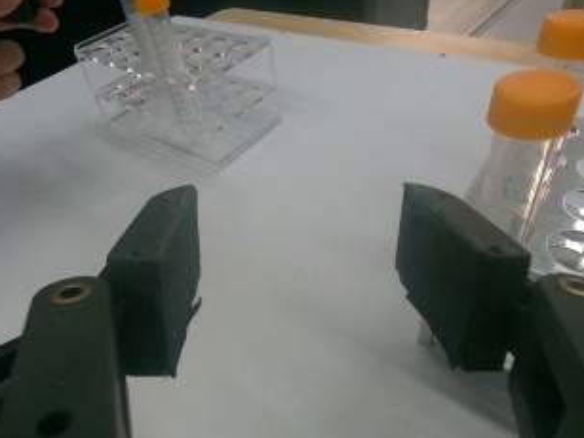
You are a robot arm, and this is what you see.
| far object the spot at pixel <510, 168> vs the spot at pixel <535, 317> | spot at pixel <510, 168> |
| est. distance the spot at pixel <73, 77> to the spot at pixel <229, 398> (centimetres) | 46 |
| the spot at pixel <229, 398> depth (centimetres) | 19 |
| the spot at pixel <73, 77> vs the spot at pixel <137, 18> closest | spot at pixel <137, 18> |
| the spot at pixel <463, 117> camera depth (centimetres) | 33 |
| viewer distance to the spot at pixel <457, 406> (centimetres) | 18 |
